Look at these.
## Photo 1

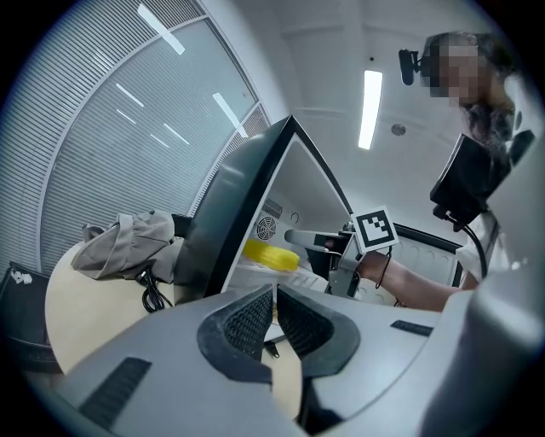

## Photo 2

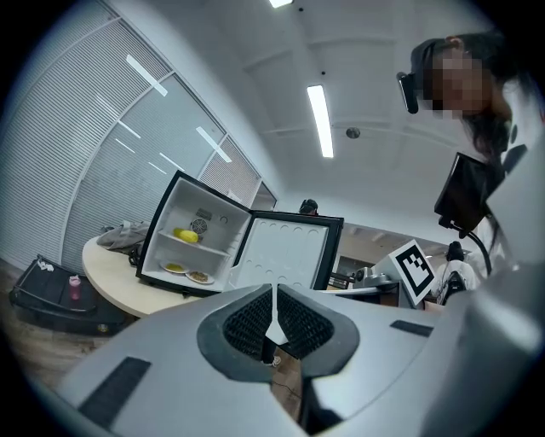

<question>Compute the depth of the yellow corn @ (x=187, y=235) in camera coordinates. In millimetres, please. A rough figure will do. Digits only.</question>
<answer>488</answer>
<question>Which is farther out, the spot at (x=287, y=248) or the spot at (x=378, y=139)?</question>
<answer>spot at (x=378, y=139)</answer>
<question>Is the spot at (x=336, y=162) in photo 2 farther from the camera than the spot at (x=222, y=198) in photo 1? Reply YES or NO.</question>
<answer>YES</answer>
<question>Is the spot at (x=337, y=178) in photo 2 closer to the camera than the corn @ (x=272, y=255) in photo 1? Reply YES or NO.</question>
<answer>NO</answer>
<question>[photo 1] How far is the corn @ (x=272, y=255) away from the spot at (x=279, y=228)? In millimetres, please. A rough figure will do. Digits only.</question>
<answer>216</answer>
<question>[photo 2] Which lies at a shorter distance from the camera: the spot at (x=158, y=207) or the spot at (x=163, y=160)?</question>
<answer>spot at (x=158, y=207)</answer>
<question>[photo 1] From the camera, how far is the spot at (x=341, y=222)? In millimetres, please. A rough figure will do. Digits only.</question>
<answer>431</answer>
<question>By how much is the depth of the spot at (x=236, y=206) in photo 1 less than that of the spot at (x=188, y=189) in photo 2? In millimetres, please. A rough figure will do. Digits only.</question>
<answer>344</answer>
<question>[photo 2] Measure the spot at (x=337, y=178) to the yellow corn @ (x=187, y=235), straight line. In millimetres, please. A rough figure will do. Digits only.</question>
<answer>3238</answer>
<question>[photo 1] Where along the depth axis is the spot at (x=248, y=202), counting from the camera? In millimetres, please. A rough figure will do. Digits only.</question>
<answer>161</answer>
